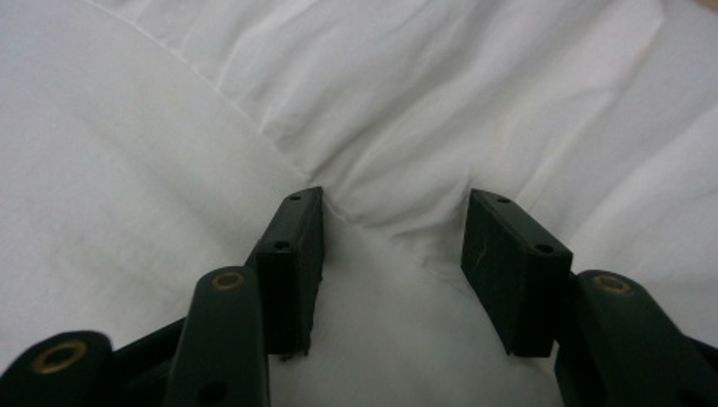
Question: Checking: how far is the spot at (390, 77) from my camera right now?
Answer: 133 mm

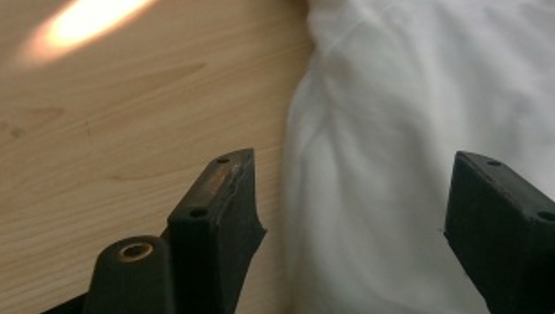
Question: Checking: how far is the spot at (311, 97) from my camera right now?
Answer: 190 mm

